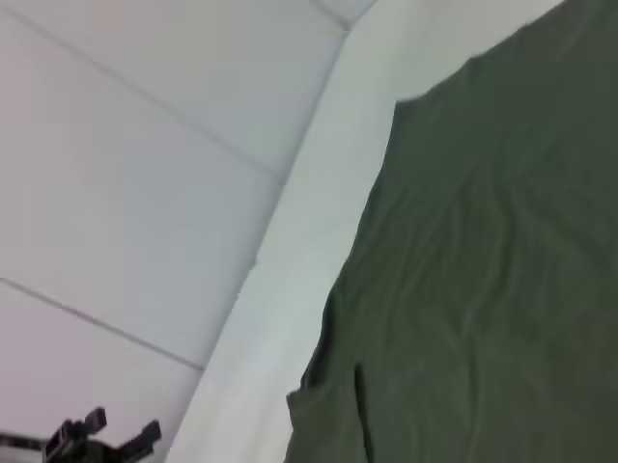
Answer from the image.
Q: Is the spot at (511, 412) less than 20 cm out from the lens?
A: No
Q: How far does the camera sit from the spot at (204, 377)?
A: 95.3 cm
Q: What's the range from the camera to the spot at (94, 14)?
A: 101.4 cm
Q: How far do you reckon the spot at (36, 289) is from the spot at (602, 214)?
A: 79.1 cm
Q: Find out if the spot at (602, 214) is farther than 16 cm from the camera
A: Yes
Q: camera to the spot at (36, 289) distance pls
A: 88.5 cm
